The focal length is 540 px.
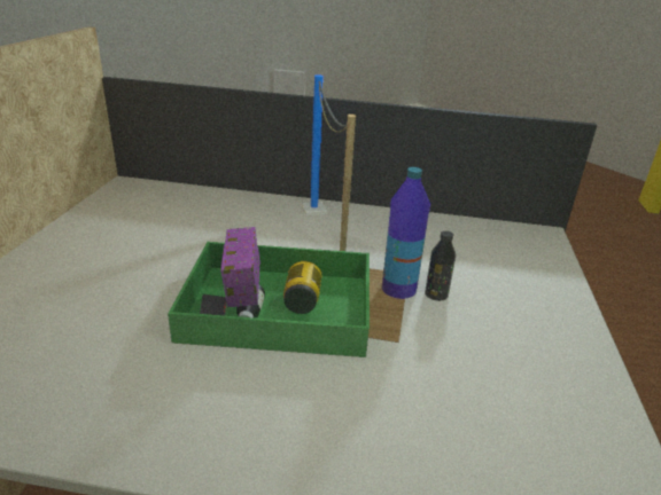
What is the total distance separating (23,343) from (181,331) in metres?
0.318

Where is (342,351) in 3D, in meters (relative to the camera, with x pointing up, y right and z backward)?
(-0.211, 0.024, -1.085)

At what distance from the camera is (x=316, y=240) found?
1.520 m

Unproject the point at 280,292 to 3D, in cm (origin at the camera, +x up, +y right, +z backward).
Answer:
(-10.8, -11.8, -127.4)

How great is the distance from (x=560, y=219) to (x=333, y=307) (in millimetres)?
854

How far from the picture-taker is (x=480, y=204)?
5.497 feet

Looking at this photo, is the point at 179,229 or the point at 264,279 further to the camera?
the point at 179,229

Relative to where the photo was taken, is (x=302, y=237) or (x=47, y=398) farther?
(x=302, y=237)

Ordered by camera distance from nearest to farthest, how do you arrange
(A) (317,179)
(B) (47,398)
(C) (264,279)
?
(B) (47,398)
(C) (264,279)
(A) (317,179)

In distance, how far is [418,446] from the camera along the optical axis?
2.963 feet

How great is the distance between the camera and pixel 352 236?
1549mm

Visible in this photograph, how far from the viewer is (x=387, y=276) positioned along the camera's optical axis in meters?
1.271

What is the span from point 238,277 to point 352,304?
291 mm

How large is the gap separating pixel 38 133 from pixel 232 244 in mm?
691

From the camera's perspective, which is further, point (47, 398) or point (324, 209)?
point (324, 209)

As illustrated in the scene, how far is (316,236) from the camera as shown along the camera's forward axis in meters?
1.538

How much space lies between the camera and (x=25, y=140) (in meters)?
1.398

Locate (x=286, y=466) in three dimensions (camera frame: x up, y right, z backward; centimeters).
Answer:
(-35.2, -7.1, -85.7)

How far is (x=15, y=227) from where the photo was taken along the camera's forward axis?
139.8cm

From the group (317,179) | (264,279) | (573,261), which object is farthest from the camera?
(317,179)

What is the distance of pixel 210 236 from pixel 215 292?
0.291 metres

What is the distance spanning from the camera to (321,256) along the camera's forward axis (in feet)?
4.327

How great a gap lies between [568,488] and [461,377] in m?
0.274
